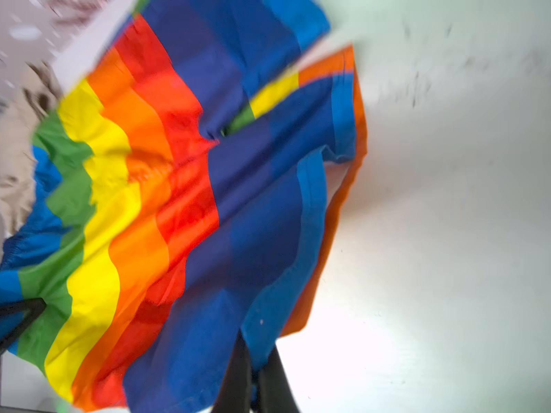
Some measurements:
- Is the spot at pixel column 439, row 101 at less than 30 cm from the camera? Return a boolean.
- True
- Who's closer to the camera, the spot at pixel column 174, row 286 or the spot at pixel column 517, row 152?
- The closer one is the spot at pixel column 517, row 152.
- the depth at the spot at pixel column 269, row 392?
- It's roughly 6.2 cm from the lens.
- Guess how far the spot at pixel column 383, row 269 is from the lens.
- 21.8 cm or so.
